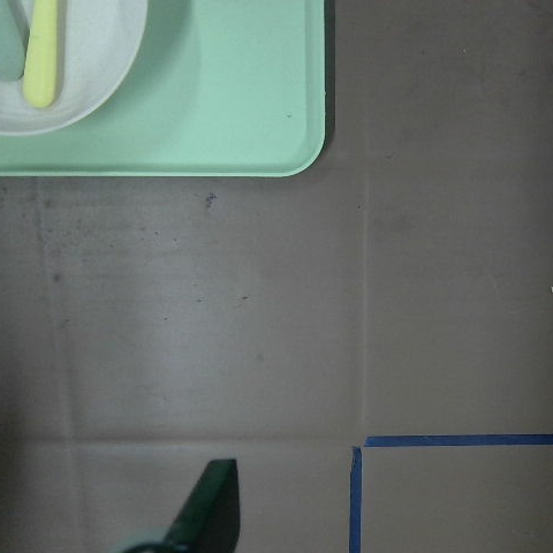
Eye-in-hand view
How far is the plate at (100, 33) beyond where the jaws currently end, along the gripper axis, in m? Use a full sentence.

The remaining forward travel before the fingers are even with the plate at (100, 33) is 0.26 m.

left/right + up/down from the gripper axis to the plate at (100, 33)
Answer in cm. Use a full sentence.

To line the gripper up with the plate at (100, 33) in its own frame, it should move 20 cm left and 21 cm up.

